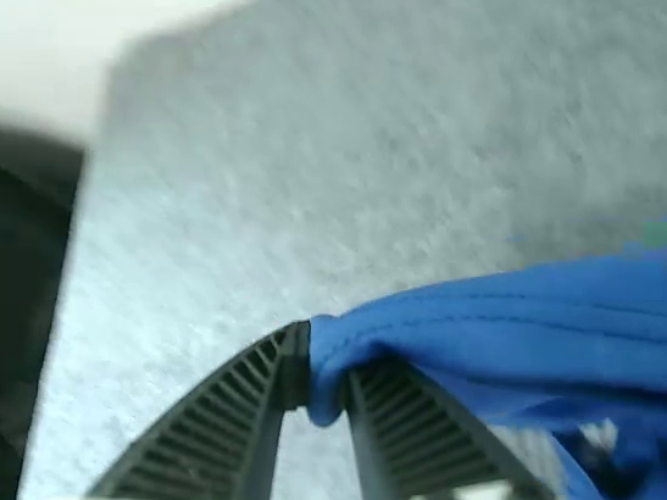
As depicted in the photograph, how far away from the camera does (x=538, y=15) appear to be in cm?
31.8

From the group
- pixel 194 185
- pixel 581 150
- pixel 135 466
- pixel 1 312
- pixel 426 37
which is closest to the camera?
pixel 135 466

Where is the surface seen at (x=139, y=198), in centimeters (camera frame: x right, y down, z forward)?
(-16.6, -4.4, 47.6)

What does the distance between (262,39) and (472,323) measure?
1.311 ft

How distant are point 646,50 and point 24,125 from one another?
2.206 feet

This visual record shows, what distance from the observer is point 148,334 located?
0.411 metres

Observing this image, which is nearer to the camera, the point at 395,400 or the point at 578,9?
the point at 395,400

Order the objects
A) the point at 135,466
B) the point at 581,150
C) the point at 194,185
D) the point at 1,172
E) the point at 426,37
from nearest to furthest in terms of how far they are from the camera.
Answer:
the point at 135,466 → the point at 581,150 → the point at 426,37 → the point at 194,185 → the point at 1,172

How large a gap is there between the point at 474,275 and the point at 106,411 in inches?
11.30

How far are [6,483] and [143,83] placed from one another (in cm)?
75.5

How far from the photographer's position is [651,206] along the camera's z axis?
25.2 centimetres

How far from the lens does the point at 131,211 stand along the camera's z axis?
476mm

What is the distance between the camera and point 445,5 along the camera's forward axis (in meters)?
0.359

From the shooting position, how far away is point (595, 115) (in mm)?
281

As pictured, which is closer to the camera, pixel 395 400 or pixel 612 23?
pixel 395 400

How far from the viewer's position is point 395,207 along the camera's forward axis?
1.079 feet

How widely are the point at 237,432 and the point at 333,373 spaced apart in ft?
0.098

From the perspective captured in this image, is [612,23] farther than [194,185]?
No

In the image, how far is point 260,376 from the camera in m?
0.111

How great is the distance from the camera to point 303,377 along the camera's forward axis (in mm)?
120

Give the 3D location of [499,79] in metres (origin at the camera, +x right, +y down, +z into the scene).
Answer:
(0.097, -0.099, 0.318)

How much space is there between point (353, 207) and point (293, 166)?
2.60 inches

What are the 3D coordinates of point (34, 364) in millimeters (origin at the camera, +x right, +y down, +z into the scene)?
(-450, 172, 848)
